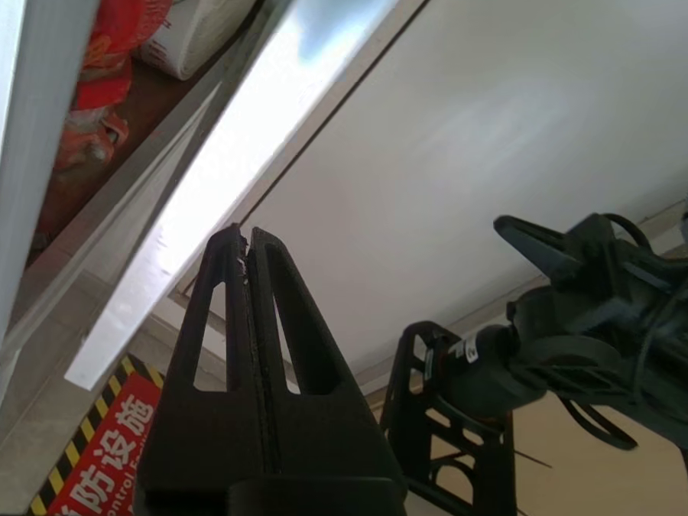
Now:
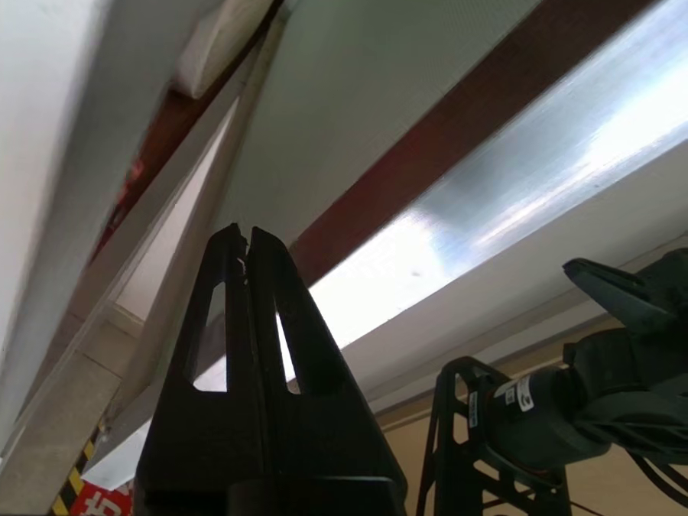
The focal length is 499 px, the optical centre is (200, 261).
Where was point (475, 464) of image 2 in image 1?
[427, 411]
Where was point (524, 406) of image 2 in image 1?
[470, 358]
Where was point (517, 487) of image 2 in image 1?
[466, 434]
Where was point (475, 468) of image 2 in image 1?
[427, 415]
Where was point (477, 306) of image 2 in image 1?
[457, 292]
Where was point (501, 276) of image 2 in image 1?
[480, 262]
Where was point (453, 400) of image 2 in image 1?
[411, 357]
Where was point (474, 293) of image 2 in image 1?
[454, 279]
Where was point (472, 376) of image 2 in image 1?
[430, 337]
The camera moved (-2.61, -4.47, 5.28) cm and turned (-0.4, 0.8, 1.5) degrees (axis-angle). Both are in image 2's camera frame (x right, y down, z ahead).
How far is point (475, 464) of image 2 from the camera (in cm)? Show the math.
In image 1: (427, 411)
Lens distortion: small
Without the rotation = (427, 411) rotated by (0.4, -0.8, -1.5) degrees = (422, 400)
Disparity in y = 400 - 464 = -64 px
Pixels from centre = 400 - 261 = 139 px
Depth = (focal length * move down - pixels from centre * move ahead) / disparity = (499 * (-4.47) - 139 * 5.28) / (-64) = (-2230.53 - 733.92) / (-64) = -2964.45 / (-64) = 46.3 cm
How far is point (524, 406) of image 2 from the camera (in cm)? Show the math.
In image 1: (470, 358)
Lens distortion: small
Without the rotation = (470, 358) rotated by (0.4, -0.8, -1.5) degrees = (463, 347)
Disparity in x = 463 - 524 = -61 px
Pixels from centre = 463 - 200 = 263 px
Depth = (focal length * move right - pixels from centre * move ahead) / disparity = (499 * (-2.61) - 263 * 5.28) / (-61) = (-1302.39 - 1388.64) / (-61) = -2691.03 / (-61) = 44.1 cm
